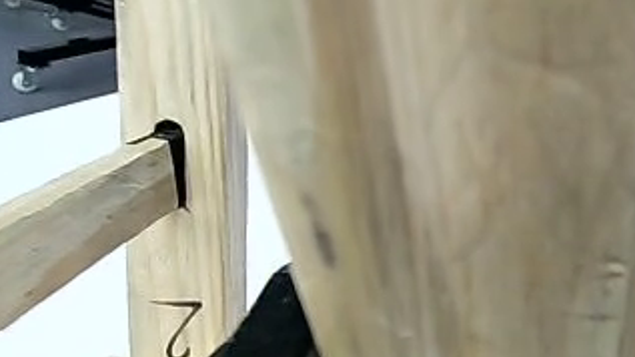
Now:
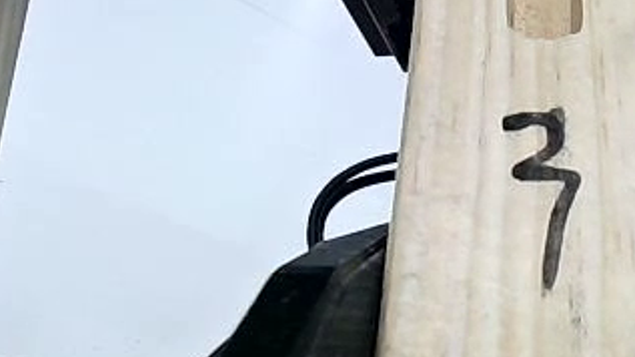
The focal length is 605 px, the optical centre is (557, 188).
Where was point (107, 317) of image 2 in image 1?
hidden
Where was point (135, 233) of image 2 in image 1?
hidden
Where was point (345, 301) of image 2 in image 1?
on the gripper
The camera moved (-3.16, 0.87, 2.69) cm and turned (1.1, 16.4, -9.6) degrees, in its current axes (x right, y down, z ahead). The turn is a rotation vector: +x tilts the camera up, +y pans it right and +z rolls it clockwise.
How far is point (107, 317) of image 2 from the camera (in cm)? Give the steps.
Same point in image 1: hidden, so can't triangulate
Depth by eye ≈ 26.4 cm
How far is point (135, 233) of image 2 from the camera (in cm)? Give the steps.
Same point in image 1: hidden, so can't triangulate
Depth by eye ≈ 31.6 cm
